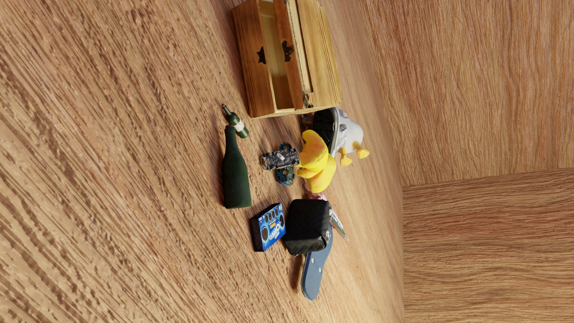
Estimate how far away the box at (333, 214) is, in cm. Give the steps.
Opposite edges: (304, 184), (348, 240)
Physical span ≈ 23.0 cm
Apparent span = √((348 − 304)² + (240 − 184)²) = 71 px
Focal length ≈ 410 px
Distance = focal length × physical span / apparent span = 410 × 23.0 / 71 = 132.8 cm
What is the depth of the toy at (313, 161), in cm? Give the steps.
Opposite edges: (302, 133), (330, 182)
Physical span ≈ 16.1 cm
Apparent span = √((330 − 302)² + (182 − 133)²) = 56 px
Distance = focal length × physical span / apparent span = 410 × 16.1 / 56 = 117.9 cm
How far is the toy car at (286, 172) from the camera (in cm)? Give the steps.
Opposite edges: (282, 142), (286, 185)
Physical span ≈ 11.8 cm
Apparent span = √((286 − 282)² + (185 − 142)²) = 43 px
Distance = focal length × physical span / apparent span = 410 × 11.8 / 43 = 112.5 cm
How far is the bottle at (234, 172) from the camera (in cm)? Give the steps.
Opposite edges: (231, 125), (238, 208)
Physical span ≈ 17.3 cm
Apparent span = √((238 − 231)² + (208 − 125)²) = 83 px
Distance = focal length × physical span / apparent span = 410 × 17.3 / 83 = 85.5 cm
